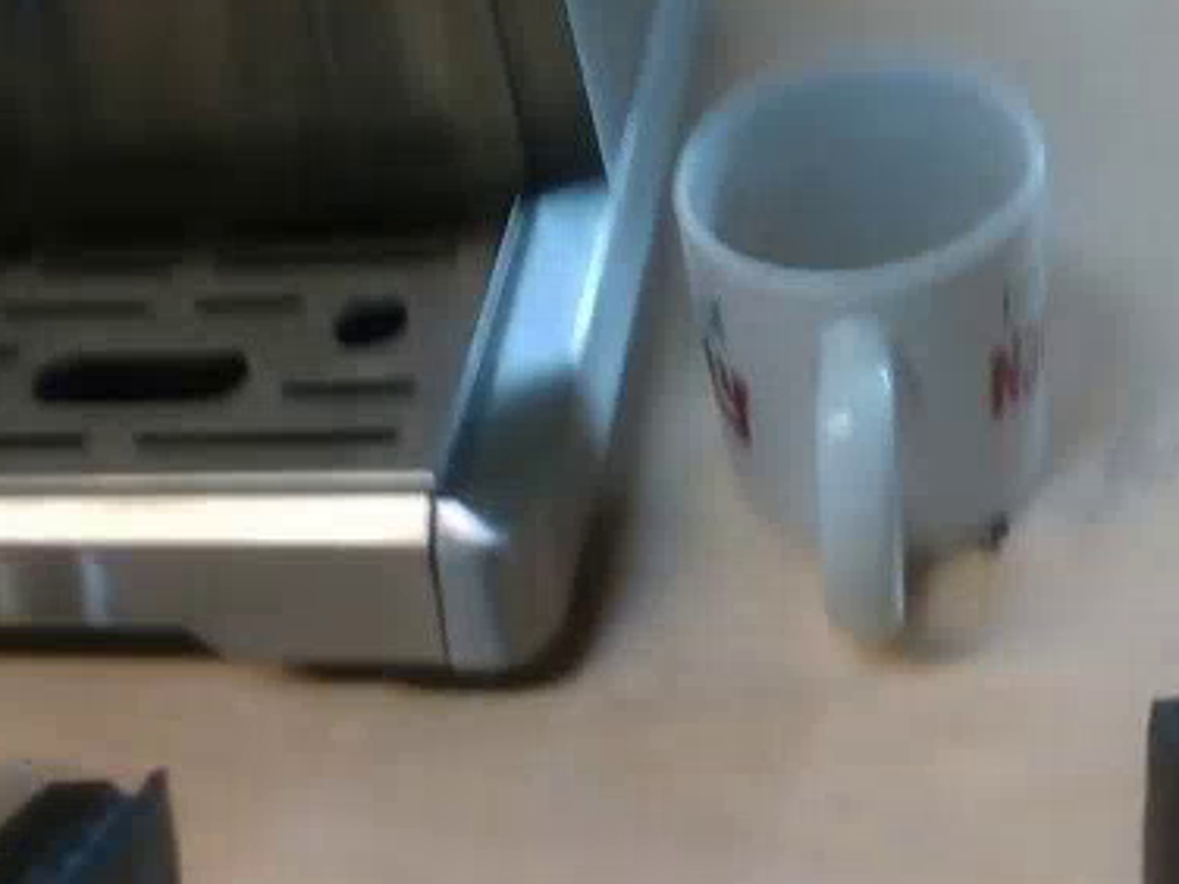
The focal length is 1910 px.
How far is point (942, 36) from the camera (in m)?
0.61
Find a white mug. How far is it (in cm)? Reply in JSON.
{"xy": [867, 305], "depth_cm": 40.0}
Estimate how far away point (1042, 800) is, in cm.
41.3
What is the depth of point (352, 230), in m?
0.50
